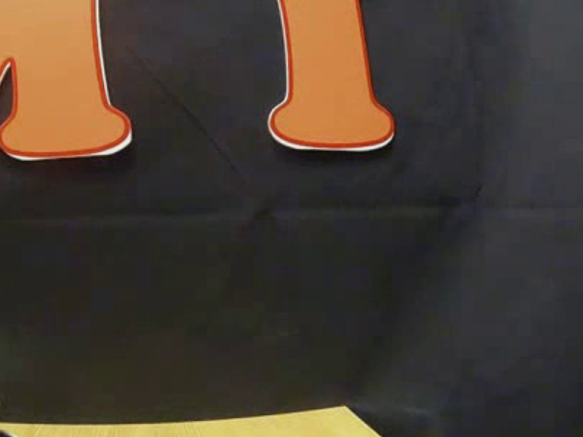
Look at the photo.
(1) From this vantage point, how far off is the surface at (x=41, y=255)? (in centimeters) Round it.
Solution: Roughly 47 centimeters.
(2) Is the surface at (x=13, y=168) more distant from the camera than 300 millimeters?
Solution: Yes.
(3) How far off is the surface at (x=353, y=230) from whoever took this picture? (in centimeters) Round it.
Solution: Roughly 57 centimeters.
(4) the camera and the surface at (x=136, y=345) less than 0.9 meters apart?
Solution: Yes.
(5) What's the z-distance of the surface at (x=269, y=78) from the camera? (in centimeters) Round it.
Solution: Roughly 52 centimeters.
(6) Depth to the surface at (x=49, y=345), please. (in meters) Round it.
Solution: Roughly 0.48 meters.
